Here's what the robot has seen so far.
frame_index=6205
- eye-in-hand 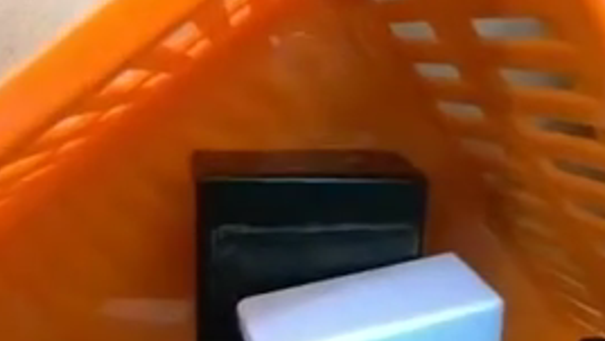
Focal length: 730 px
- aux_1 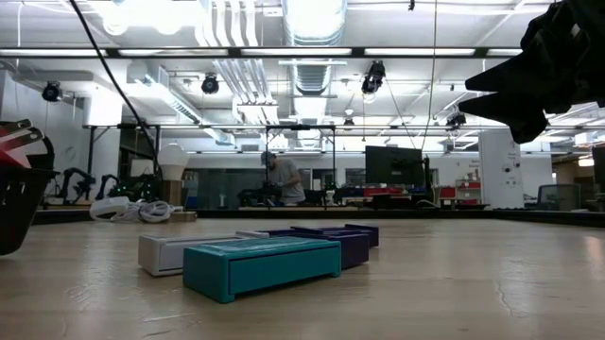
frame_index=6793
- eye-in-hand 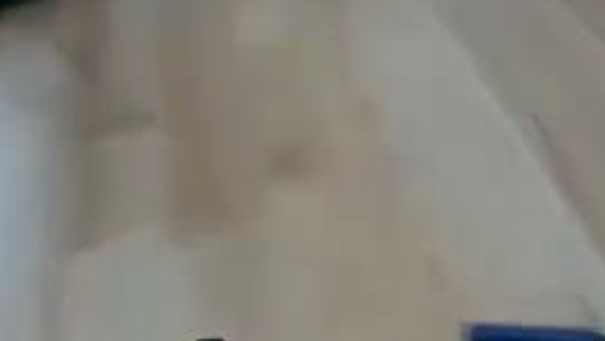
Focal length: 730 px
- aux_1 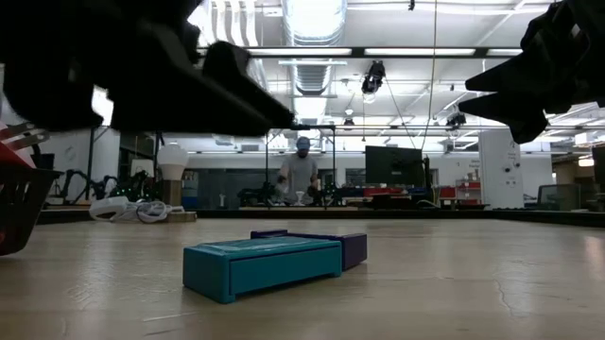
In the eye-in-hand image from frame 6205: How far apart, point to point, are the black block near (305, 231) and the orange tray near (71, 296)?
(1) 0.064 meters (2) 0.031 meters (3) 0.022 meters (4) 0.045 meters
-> 4
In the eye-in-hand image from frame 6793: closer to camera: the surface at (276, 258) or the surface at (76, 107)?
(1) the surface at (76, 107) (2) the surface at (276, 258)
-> 2
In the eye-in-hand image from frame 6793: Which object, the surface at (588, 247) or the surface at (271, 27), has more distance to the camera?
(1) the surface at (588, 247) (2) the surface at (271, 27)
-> 2
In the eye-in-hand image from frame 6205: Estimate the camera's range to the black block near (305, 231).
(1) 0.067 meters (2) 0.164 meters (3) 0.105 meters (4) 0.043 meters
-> 3
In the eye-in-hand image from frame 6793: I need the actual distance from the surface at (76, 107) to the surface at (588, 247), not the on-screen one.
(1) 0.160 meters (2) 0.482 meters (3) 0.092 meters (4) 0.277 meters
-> 4
